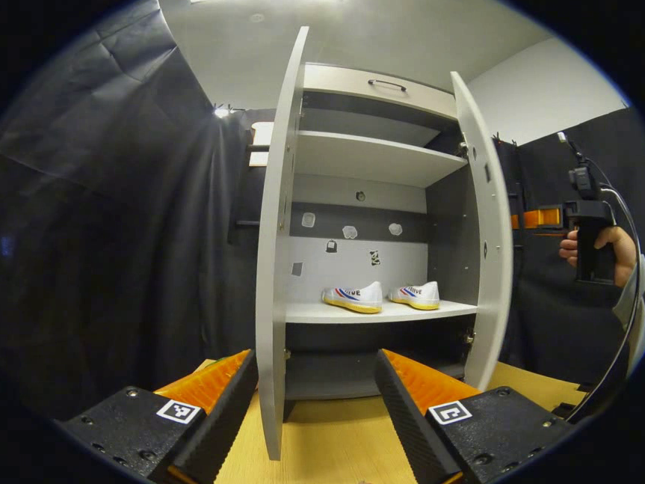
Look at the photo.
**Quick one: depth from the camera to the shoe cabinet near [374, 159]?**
62.5 centimeters, roughly.

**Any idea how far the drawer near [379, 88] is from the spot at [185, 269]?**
approx 100.3 centimeters

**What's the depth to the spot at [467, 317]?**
Looks like 50.3 centimeters.

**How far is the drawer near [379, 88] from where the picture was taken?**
52.9 centimeters from the camera.

